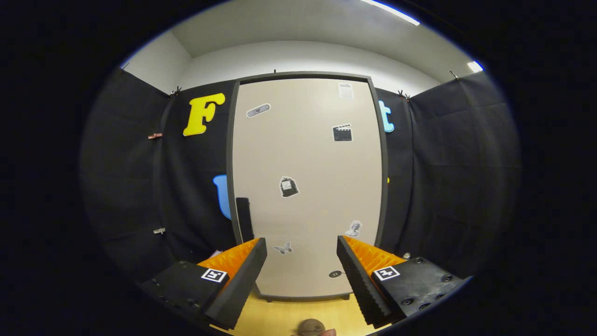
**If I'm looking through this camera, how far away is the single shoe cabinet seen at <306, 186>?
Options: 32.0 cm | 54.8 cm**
32.0 cm

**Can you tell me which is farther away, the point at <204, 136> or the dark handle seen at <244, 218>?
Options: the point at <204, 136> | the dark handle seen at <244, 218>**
the point at <204, 136>

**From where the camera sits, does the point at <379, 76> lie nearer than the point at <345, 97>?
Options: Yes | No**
No

